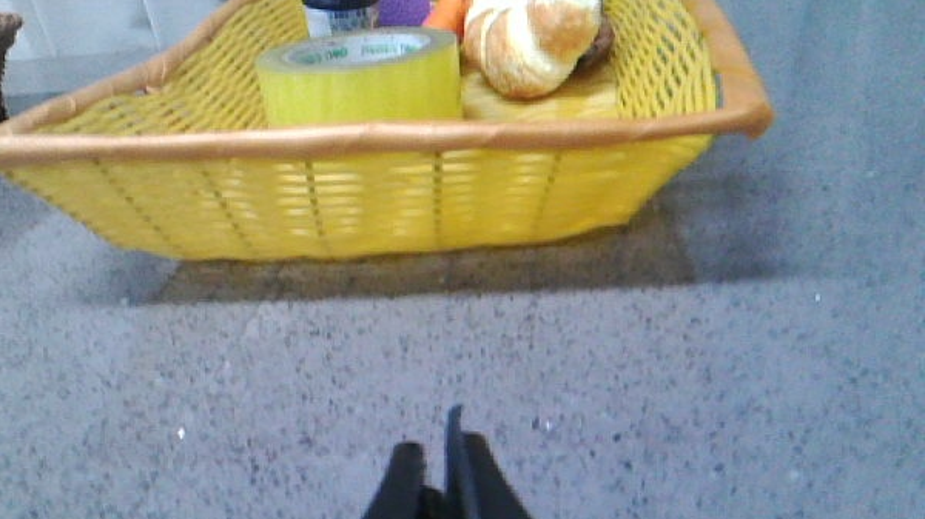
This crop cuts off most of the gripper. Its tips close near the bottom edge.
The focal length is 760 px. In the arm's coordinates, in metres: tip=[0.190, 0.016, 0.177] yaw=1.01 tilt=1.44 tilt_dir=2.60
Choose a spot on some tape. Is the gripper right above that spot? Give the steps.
Tape: pixel (381, 73)
Where the gripper would land: below the picture
Offset right in the picture ≈ -0.027 m
Offset up in the picture ≈ 0.293 m
Picture right, in the arm's axes = (cos(yaw), sin(yaw)) = (cos(1.01), sin(1.01)) = (0.532, 0.847)
Picture up, in the arm's axes = (-sin(yaw), cos(yaw)) = (-0.847, 0.532)
Move = offset right * picture right + offset up * picture up = -0.027 * (0.532, 0.847) + 0.293 * (-0.847, 0.532) = (-0.263, 0.133) m
Goal = tip + move = (0.190, 0.016) + (-0.263, 0.133) = (-0.073, 0.149) m
Distance to move = sqrt((-0.263)^2 + 0.133^2) = 0.295 m
Lined up (within 0.02 m)? 0.295 >= 0.02, so no
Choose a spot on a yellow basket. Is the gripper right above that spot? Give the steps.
Yellow basket: pixel (162, 154)
Where the gripper would land: below the picture
Offset right in the picture ≈ -0.095 m
Offset up in the picture ≈ 0.167 m
Picture right, in the arm's axes = (cos(yaw), sin(yaw)) = (cos(1.01), sin(1.01)) = (0.532, 0.847)
Picture up, in the arm's axes = (-sin(yaw), cos(yaw)) = (-0.847, 0.532)
Move = offset right * picture right + offset up * picture up = -0.095 * (0.532, 0.847) + 0.167 * (-0.847, 0.532) = (-0.192, 0.008) m
Goal = tip + move = (0.190, 0.016) + (-0.192, 0.008) = (-0.002, 0.024) m
Distance to move = sqrt((-0.192)^2 + 0.008^2) = 0.192 m
Lined up (within 0.02 m)? 0.192 >= 0.02, so no
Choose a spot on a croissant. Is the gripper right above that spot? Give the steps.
Croissant: pixel (526, 42)
Where the gripper would land: below the picture
Offset right in the picture ≈ 0.052 m
Offset up in the picture ≈ 0.376 m
Picture right, in the arm's axes = (cos(yaw), sin(yaw)) = (cos(1.01), sin(1.01)) = (0.532, 0.847)
Picture up, in the arm's axes = (-sin(yaw), cos(yaw)) = (-0.847, 0.532)
Move = offset right * picture right + offset up * picture up = 0.052 * (0.532, 0.847) + 0.376 * (-0.847, 0.532) = (-0.291, 0.244) m
Goal = tip + move = (0.190, 0.016) + (-0.291, 0.244) = (-0.101, 0.260) m
Distance to move = sqrt((-0.291)^2 + 0.244^2) = 0.380 m
Lined up (within 0.02 m)? 0.380 >= 0.02, so no
